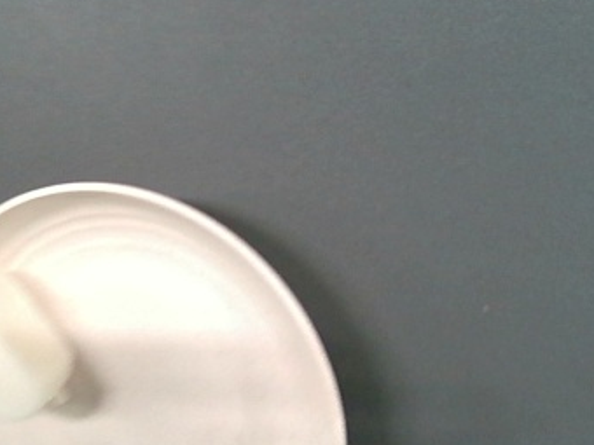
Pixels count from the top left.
Prompt: Could you estimate how far point (25, 356) is from the camera? No need to be exact. Say it as you would aloud.
Response: Ten inches.

Prompt: Could you estimate how far point (2, 383) is from the camera? No need to be exact. Say it as you would aloud.
Response: Ten inches.

Prompt: Could you estimate how far point (48, 35) is from the camera? No need to be exact. Say it as you would aloud.
Response: Eleven inches.

Prompt: Could you estimate how far point (51, 370) is from the camera? No need to be exact. Say it as you would aloud.
Response: Ten inches.

Prompt: Could you estimate how far point (498, 133) is from the camera? No need to be exact. Say it as you would aloud.
Response: Ten inches.

Prompt: Could you estimate how far point (240, 143) is from the camera? No need to be exact. Say it as you would aloud.
Response: Ten inches.

Prompt: Tell me the distance from the viewpoint to point (126, 402). No need to be exact. Say it as you would aloud.
Response: Eleven inches.

